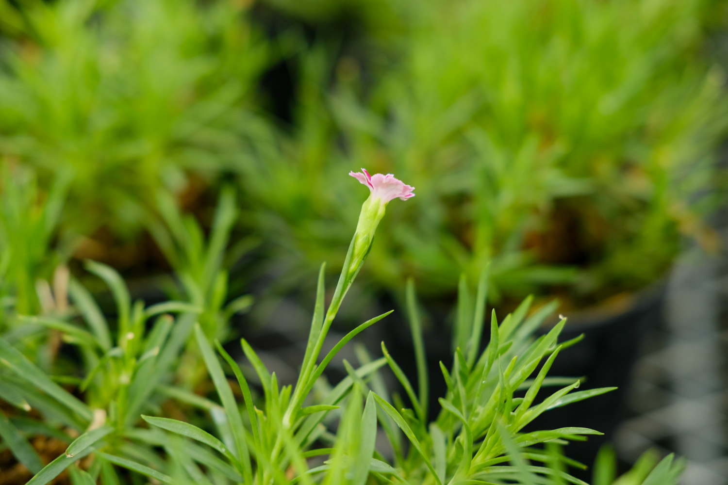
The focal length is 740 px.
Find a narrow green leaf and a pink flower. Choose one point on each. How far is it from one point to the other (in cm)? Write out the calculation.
Narrow green leaf: pixel (417, 346), depth ≈ 24.8 cm
Pink flower: pixel (384, 186), depth ≈ 20.3 cm
Offset across the image ≈ 5.2 cm
Depth offset = 24.8 - 20.3 = 4.5 cm
Straight-line distance = √(offset across the image² + depth offset²) = √(5.2² + 4.5²) = 6.9 cm
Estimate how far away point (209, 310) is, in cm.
28.0
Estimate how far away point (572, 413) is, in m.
0.370
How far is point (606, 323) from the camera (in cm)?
35.4
